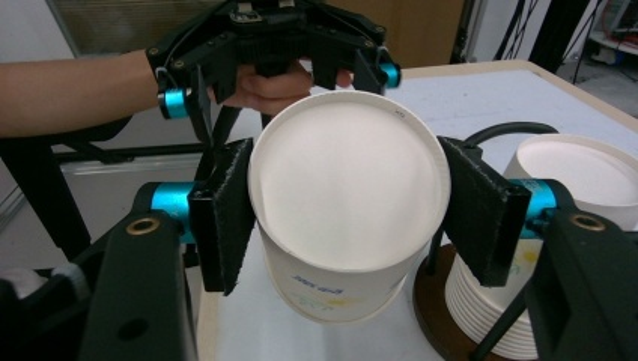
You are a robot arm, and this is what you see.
Which is farther from the spot the photo was taken from, the spot at pixel (24, 26) or the spot at pixel (405, 245)? -> the spot at pixel (24, 26)
What distance is the spot at pixel (23, 24) from the camera at? -> 2234 millimeters
What's farther from the viewpoint: the spot at pixel (410, 187) or the spot at pixel (458, 322)? -> the spot at pixel (458, 322)
If you measured straight from the spot at pixel (462, 185) to the spot at pixel (405, 245) with a ruler, what would you get? -> 24 millimeters
Of the spot at pixel (462, 185) and the spot at pixel (53, 127), which has the smaller depth? -> the spot at pixel (462, 185)
From the spot at pixel (24, 26), how far is the spot at pixel (23, 24)? -> 10 millimeters
